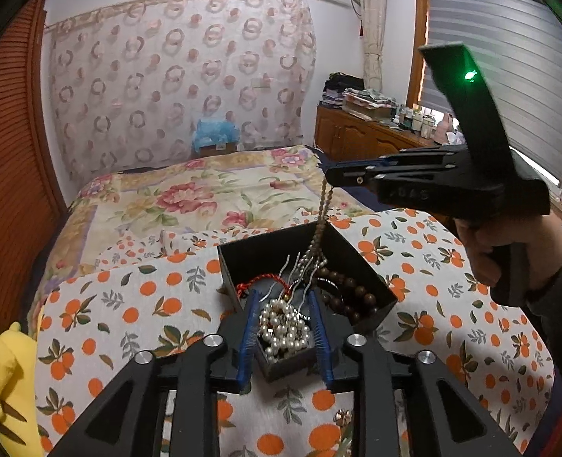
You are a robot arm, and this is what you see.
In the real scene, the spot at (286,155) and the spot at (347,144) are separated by seventy-six centimetres, point to point.
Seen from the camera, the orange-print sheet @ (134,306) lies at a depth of twenty-two centimetres.
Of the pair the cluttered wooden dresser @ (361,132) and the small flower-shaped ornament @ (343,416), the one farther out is the cluttered wooden dresser.
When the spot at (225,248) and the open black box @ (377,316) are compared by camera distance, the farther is the spot at (225,248).
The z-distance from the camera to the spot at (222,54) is one hundred forty-six centimetres.
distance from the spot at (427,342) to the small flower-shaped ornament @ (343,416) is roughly thirteen centimetres
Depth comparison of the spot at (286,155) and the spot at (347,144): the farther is the spot at (347,144).
